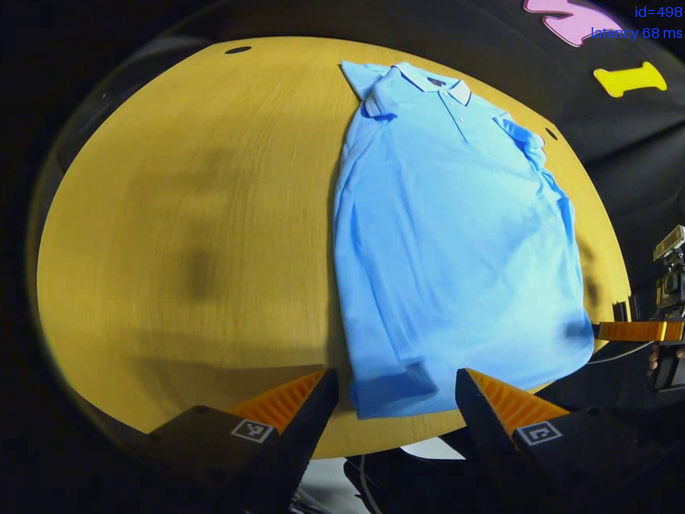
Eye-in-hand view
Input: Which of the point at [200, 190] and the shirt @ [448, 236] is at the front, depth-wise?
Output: the point at [200, 190]
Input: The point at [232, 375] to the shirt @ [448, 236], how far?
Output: 7.6 inches
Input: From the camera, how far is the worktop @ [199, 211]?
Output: 5.8 inches
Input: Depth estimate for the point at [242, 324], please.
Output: 5.2 inches
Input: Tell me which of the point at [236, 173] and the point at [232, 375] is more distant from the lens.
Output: the point at [236, 173]
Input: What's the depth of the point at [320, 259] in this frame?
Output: 6.3 inches
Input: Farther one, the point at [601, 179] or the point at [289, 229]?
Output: the point at [601, 179]
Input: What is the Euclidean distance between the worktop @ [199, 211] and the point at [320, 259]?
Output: 3.7 inches
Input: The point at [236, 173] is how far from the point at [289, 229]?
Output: 2.6 inches
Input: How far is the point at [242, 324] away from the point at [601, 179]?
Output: 41.5 inches
